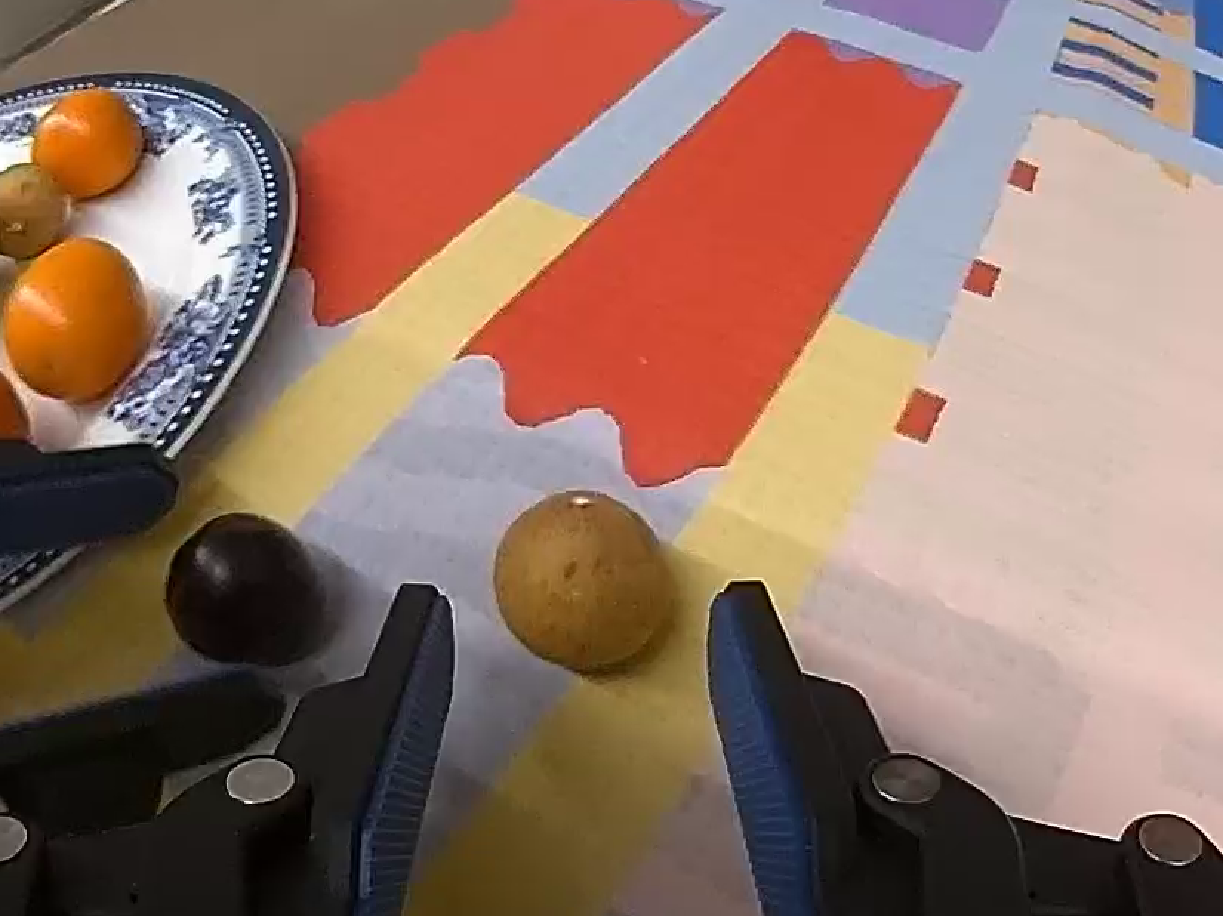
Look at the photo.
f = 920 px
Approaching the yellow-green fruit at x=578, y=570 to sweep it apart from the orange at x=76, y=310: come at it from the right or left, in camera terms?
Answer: left
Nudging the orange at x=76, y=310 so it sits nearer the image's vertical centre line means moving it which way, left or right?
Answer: right
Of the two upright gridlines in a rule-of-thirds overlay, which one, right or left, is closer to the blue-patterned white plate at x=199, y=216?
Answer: left
